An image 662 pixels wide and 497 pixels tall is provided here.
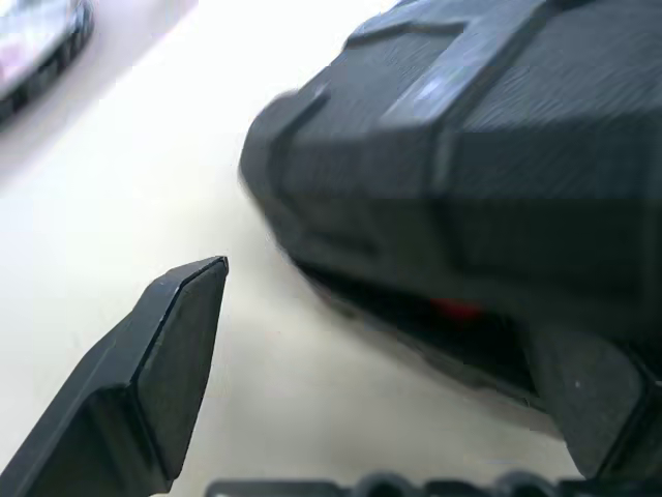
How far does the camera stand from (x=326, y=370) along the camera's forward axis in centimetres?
10.8

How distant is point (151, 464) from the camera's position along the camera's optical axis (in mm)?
66

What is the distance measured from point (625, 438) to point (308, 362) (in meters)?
0.070

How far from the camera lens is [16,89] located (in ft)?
0.930

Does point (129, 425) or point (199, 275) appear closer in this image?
point (129, 425)

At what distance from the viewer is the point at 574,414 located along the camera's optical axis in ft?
0.243

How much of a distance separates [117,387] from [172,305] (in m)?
0.017

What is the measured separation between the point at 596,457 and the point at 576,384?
0.039 feet

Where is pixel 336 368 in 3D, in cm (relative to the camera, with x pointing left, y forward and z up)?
(-0.1, 10.8, -3.2)

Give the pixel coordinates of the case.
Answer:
[465,197]

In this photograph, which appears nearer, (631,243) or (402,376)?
(631,243)

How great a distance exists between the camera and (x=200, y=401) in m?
0.086

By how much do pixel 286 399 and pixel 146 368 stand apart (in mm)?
50

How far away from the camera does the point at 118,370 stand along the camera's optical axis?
60 millimetres

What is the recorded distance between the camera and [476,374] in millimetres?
91

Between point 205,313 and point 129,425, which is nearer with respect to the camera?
point 129,425

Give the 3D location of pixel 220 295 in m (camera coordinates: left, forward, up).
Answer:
(0.026, 0.097, -0.011)

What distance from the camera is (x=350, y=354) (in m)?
0.110
